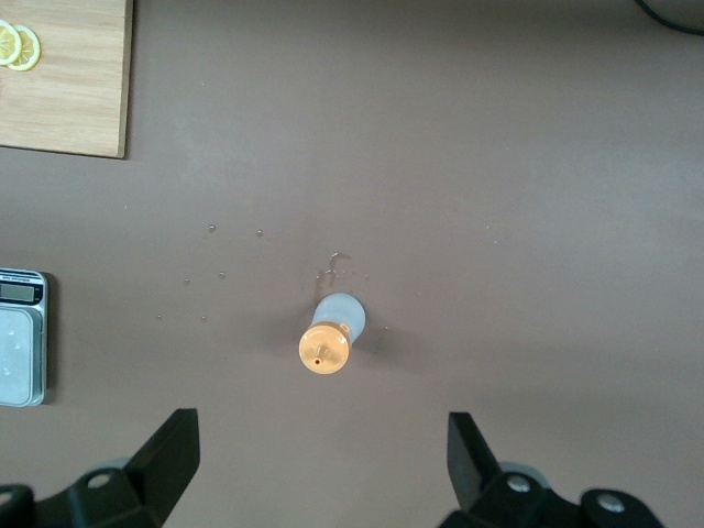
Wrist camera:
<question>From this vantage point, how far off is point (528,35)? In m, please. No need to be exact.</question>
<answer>0.55</answer>
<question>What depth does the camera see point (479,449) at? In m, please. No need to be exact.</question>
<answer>0.12</answer>
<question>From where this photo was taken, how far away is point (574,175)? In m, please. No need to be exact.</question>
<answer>0.56</answer>
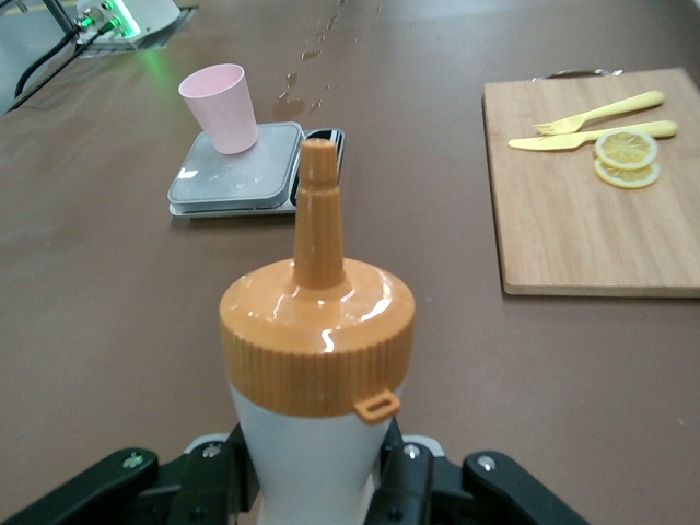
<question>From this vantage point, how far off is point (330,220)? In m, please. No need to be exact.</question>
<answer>0.10</answer>
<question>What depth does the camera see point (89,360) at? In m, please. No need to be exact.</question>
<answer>0.42</answer>
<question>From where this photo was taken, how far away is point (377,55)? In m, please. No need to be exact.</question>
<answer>0.69</answer>
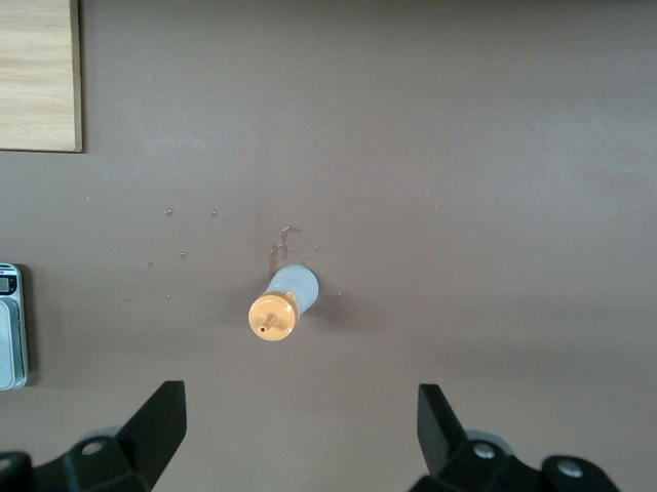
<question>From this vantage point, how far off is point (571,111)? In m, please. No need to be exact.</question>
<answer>0.54</answer>
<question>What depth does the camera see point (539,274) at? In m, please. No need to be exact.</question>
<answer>0.57</answer>
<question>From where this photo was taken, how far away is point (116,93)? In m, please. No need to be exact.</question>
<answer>0.58</answer>
